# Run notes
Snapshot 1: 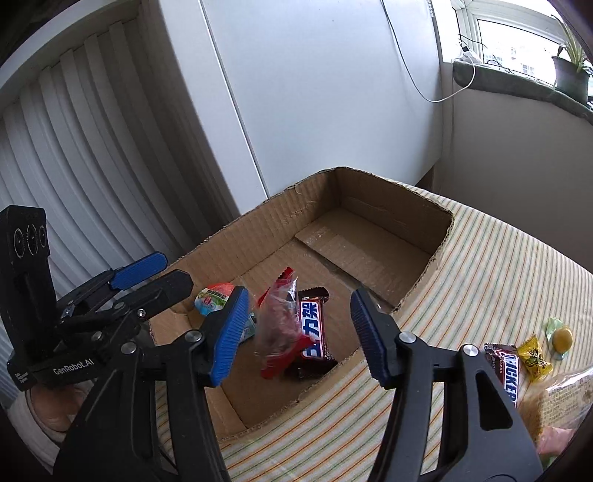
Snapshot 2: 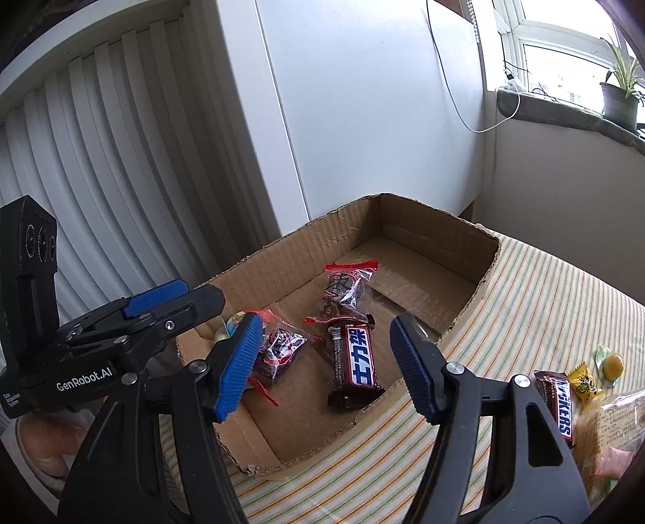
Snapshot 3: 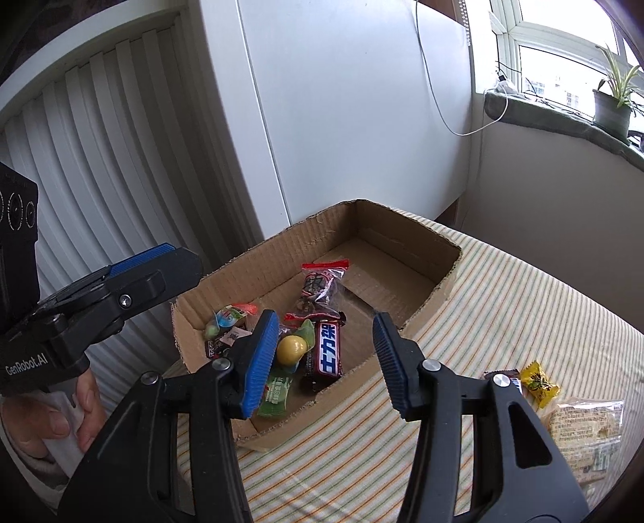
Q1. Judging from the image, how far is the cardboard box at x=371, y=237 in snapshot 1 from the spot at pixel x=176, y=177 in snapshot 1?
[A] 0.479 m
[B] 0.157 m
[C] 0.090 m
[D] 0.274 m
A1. D

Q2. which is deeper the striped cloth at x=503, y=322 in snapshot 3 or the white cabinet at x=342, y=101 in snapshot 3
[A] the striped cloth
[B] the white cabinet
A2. B

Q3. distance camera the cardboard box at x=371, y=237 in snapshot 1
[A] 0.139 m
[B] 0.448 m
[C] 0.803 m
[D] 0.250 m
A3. D

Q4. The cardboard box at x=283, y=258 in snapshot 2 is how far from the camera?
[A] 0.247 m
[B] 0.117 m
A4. A

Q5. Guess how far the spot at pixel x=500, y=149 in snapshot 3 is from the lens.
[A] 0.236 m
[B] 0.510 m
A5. B

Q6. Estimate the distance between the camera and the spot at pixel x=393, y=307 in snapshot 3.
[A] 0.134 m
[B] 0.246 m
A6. B

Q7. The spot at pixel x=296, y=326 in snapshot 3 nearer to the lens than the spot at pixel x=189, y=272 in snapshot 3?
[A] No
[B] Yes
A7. A

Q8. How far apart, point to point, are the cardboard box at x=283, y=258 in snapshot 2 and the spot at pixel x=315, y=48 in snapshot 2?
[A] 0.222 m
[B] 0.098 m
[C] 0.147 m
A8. A

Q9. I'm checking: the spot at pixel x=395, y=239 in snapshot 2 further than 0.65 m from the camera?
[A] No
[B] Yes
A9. A

